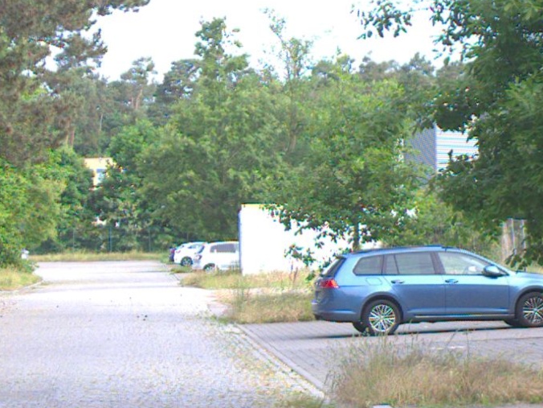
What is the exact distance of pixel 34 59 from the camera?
5999 centimetres

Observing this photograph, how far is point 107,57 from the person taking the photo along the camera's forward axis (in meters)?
72.0

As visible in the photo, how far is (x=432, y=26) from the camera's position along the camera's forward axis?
26283 millimetres

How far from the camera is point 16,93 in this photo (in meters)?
62.7

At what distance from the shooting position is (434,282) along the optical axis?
46.7 meters

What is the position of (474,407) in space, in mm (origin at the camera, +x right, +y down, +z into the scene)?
(1730, 1722, 23460)

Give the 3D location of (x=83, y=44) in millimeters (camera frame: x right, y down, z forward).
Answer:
(-4904, -4128, 71840)

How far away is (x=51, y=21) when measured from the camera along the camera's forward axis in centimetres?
6225

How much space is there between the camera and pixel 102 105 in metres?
75.1

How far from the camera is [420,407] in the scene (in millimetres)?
23744

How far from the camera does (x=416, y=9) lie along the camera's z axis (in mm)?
26408
